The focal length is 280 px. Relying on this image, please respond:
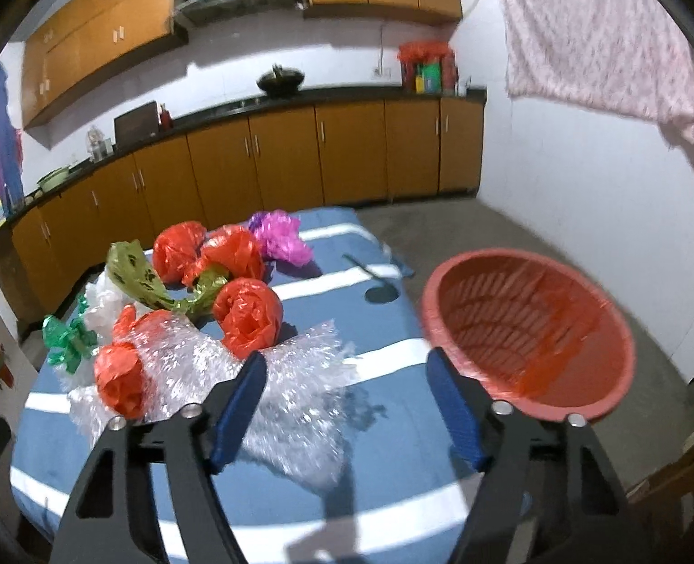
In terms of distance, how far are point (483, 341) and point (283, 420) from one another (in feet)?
1.26

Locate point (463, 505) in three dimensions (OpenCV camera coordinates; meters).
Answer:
(0.072, 0.140, 0.121)

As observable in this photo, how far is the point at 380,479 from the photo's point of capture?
0.479ft

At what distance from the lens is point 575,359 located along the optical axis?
0.29 m

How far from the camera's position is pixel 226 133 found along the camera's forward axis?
51.32 inches

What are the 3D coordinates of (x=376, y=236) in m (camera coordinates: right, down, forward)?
(0.161, -0.243, 1.489)

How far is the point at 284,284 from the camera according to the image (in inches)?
13.14

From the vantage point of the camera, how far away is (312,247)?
0.40m

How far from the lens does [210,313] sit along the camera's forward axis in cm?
29.8

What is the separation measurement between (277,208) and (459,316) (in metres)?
1.48

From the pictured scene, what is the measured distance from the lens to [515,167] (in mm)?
1416

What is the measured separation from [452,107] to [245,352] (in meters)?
1.90

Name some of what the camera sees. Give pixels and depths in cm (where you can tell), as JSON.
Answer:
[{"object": "floral cloth", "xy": [597, 55]}, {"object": "bubble wrap", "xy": [276, 386], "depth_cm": 16.7}, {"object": "red basket", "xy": [529, 336], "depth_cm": 38.3}]

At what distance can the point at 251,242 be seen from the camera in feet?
1.05

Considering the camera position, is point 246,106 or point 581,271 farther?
point 246,106

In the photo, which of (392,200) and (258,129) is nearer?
(258,129)

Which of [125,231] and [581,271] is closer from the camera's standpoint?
[581,271]

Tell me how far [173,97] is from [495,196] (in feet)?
8.13
